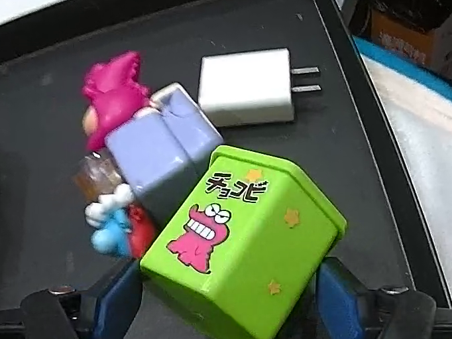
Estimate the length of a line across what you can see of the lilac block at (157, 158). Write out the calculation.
Real size: about 4.1 cm
Edge pixels: (129, 184), (206, 117)
Apparent size = sqrt((206 - 129)^2 + (184 - 117)^2) = 102 px
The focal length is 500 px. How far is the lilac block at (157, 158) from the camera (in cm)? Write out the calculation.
Distance = focal length * real size / apparent size = 500 * 4.1 / 102 = 20.1 cm
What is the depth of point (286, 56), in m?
0.24
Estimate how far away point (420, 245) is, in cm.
16.9
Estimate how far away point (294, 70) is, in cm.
24.3
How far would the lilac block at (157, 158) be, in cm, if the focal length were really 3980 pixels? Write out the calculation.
Distance = focal length * real size / apparent size = 3980 * 4.1 / 102 = 160.0 cm
